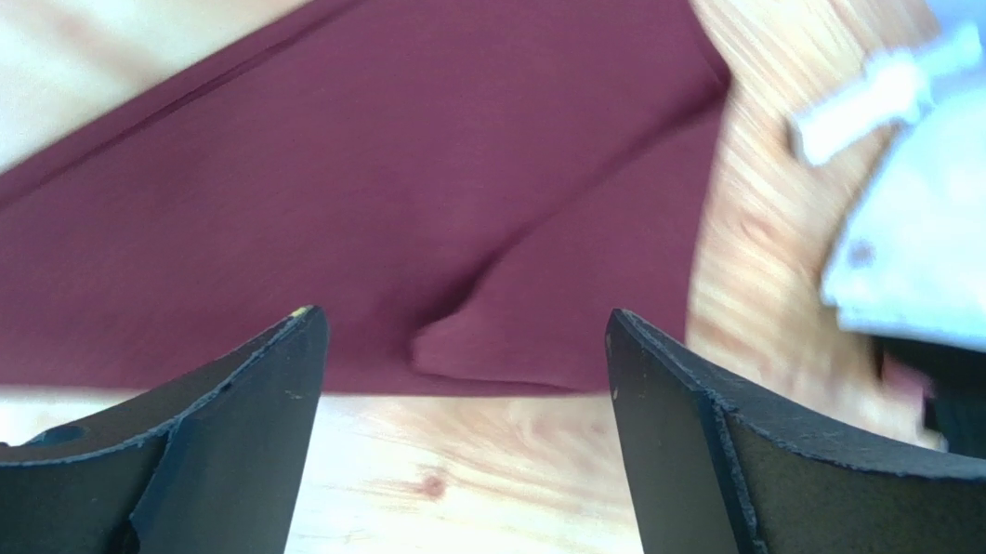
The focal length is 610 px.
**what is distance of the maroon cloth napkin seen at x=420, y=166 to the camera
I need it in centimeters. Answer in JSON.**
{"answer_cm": 31}

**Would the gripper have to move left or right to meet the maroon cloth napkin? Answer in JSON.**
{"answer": "left"}

